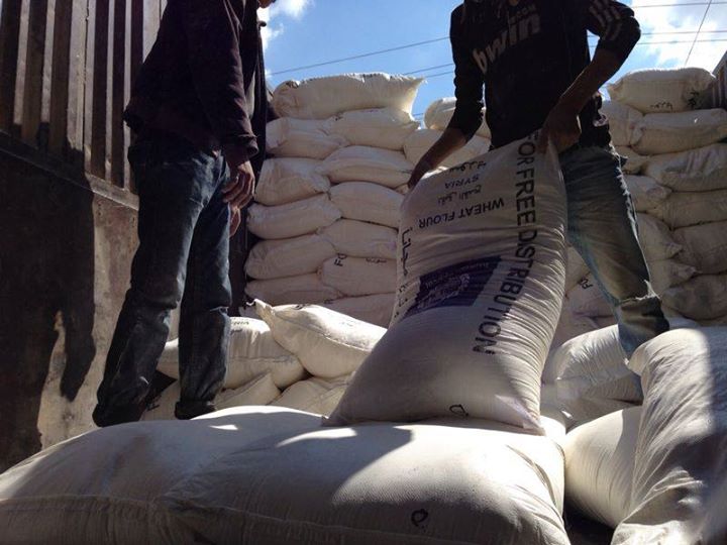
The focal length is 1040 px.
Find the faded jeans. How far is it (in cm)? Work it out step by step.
Location: (173, 282)
Edge pixels: (136, 419), (189, 144)
Size in pixels = sqrt((189 - 136)^2 + (419 - 144)^2) = 280 px
True size: about 90.2 cm
Depth = focal length * true size / size in pixels = 1040 * 90.2 / 280 = 335.0 cm
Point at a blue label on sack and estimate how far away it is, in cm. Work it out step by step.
Location: (453, 285)
Edge pixels: (406, 313), (501, 260)
Size in pixels = sqrt((501 - 406)^2 + (313 - 260)^2) = 109 px
True size: about 30.4 cm
Depth = focal length * true size / size in pixels = 1040 * 30.4 / 109 = 290.1 cm
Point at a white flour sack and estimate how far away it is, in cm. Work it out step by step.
Location: (471, 296)
Edge pixels: (420, 419), (533, 136)
Size in pixels = sqrt((533 - 420)^2 + (419 - 136)^2) = 305 px
True size: about 83.5 cm
Depth = focal length * true size / size in pixels = 1040 * 83.5 / 305 = 284.7 cm
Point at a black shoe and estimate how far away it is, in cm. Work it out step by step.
Location: (116, 415)
Edge pixels: (93, 418), (143, 411)
Size in pixels = sqrt((143 - 93)^2 + (418 - 411)^2) = 50 px
True size: about 15.8 cm
Depth = focal length * true size / size in pixels = 1040 * 15.8 / 50 = 328.6 cm
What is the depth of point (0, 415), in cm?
314.5
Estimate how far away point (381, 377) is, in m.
2.703
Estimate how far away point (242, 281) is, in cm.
534.3
